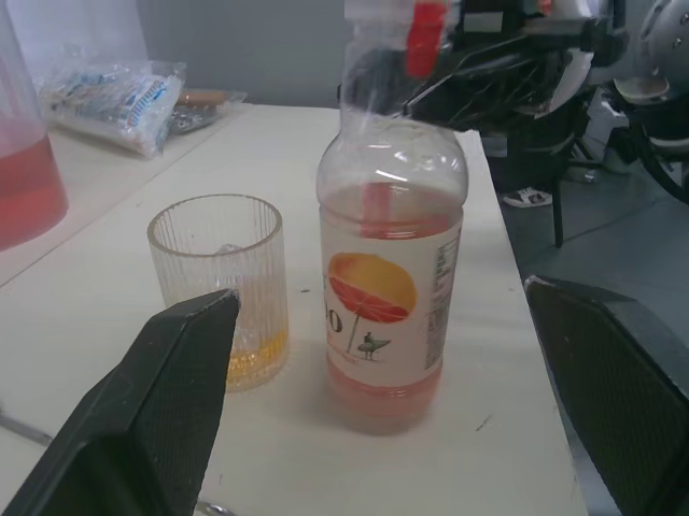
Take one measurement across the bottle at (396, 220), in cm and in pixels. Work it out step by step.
True size: about 5.8 cm
Endpoints: (320, 210), (460, 230)
Size in the image = sqrt((460 - 320)^2 + (230 - 210)^2) = 141 px
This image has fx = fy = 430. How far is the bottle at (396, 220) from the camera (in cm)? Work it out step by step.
Distance from the camera = focal length * true size / size in the image = 430 * 5.8 / 141 = 17.7 cm
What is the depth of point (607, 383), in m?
0.07
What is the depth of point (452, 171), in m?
0.17
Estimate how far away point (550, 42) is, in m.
0.15
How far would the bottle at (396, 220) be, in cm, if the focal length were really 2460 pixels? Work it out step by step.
Distance from the camera = focal length * true size / size in the image = 2460 * 5.8 / 141 = 101.2 cm
